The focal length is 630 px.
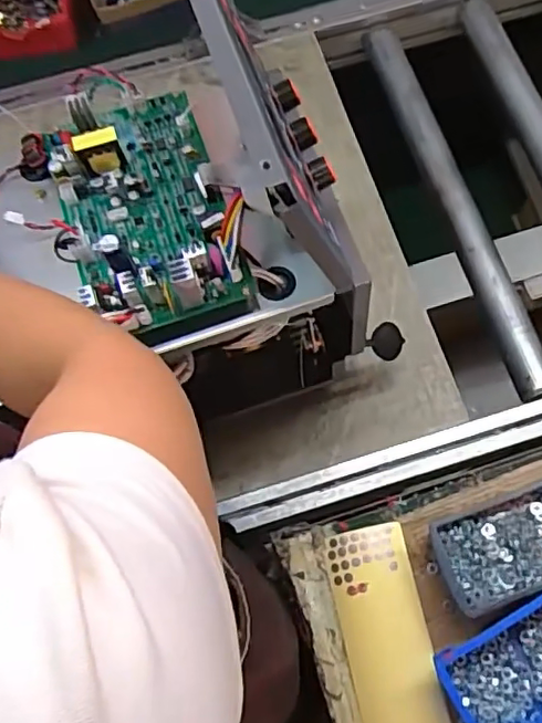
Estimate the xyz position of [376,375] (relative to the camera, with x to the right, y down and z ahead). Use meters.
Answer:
(0.124, 0.017, 0.731)

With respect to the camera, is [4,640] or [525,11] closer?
[4,640]

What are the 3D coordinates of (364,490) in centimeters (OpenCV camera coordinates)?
(10.4, 14.4, 69.0)

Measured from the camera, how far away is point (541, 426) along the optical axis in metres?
0.69

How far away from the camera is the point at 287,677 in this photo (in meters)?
0.55

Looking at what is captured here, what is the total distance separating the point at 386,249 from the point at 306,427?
260 mm

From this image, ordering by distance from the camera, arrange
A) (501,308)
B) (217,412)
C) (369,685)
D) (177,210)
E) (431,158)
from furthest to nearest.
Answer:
(431,158) → (501,308) → (217,412) → (369,685) → (177,210)

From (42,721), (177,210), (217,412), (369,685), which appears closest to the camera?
(42,721)

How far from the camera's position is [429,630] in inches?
24.11

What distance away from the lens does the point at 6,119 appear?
93.0 cm

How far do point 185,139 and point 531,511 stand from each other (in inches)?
18.83

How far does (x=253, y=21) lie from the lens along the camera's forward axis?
0.95 metres

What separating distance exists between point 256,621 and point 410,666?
0.645 ft

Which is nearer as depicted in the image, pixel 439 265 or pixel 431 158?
pixel 431 158

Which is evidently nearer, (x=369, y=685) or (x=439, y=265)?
(x=369, y=685)

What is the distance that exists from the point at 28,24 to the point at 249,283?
0.69 metres

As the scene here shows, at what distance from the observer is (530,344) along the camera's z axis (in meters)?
0.75

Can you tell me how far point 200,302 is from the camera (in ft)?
1.59

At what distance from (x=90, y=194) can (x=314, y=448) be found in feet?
1.16

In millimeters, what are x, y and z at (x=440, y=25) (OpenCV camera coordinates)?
(258, -507, 967)

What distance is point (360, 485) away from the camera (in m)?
0.69

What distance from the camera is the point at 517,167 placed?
1.61 m

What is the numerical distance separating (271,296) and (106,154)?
6.83 inches
